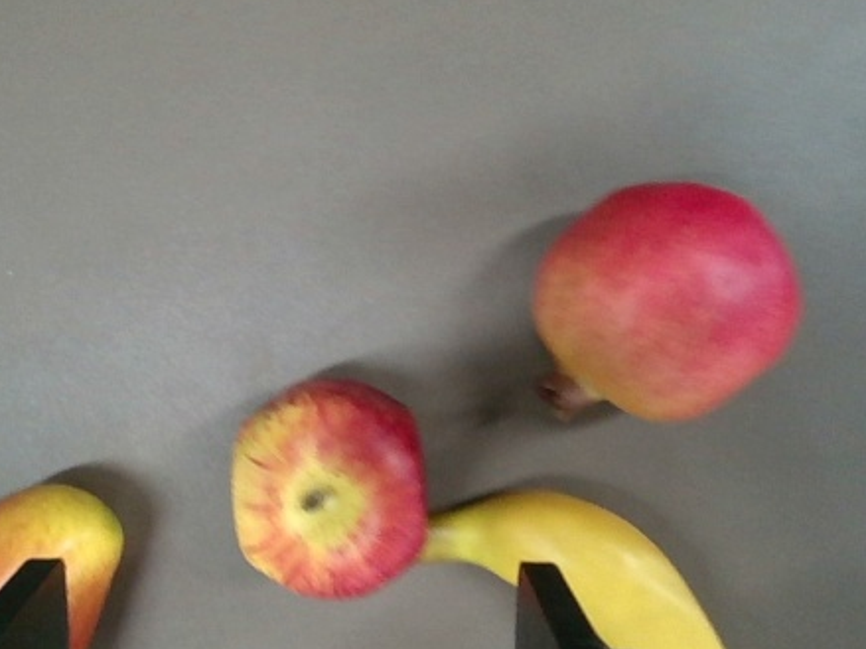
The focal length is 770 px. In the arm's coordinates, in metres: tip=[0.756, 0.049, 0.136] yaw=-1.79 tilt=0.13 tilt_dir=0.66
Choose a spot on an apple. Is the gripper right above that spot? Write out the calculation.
Apple: at (326, 458)
Going straight down, the gripper lands at: (329, 514)
Offset right in the picture ≈ -0.001 m
Offset up in the picture ≈ 0.017 m
Picture right, in the arm's axes = (cos(yaw), sin(yaw)) = (cos(-1.79), sin(-1.79)) = (-0.217, -0.976)
Picture up, in the arm's axes = (-sin(yaw), cos(yaw)) = (0.976, -0.217)
Move = offset right × picture right + offset up × picture up = -0.001 × (-0.217, -0.976) + 0.017 × (0.976, -0.217) = (0.017, -0.003) m
New position = tip + move = (0.756, 0.049) + (0.017, -0.003) = (0.773, 0.046) m
Distance to move = √(0.017² + (-0.003)²) = 0.017 m
Lined up (within 0.02 m)? 0.017 < 0.02, so yes
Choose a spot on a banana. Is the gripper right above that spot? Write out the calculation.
Banana: at (642, 610)
Going straight down, the gripper lands at: (329, 514)
Offset right in the picture ≈ 0.102 m
Offset up in the picture ≈ -0.040 m
Picture right, in the arm's axes = (cos(yaw), sin(yaw)) = (cos(-1.79), sin(-1.79)) = (-0.217, -0.976)
Picture up, in the arm's axes = (-sin(yaw), cos(yaw)) = (0.976, -0.217)
Move = offset right × picture right + offset up × picture up = 0.102 × (-0.217, -0.976) + (-0.040) × (0.976, -0.217) = (-0.061, -0.091) m
New position = tip + move = (0.756, 0.049) + (-0.061, -0.091) = (0.695, -0.042) m
Distance to move = √((-0.061)² + (-0.091)²) = 0.110 m
Lined up (within 0.02 m)? 0.110 ≥ 0.02, so no
